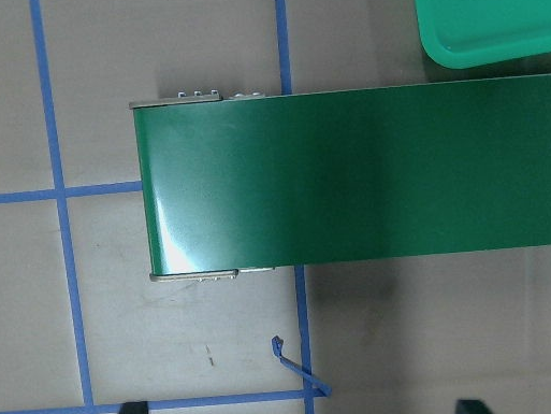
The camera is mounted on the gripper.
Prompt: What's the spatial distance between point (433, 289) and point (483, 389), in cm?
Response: 12.7 cm.

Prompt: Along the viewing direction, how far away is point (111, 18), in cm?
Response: 49.2 cm.

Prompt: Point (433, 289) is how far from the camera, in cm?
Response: 52.5 cm.

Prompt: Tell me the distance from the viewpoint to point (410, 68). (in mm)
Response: 501 mm.

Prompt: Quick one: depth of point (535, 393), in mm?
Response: 538 mm.

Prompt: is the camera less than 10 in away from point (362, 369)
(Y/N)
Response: N.

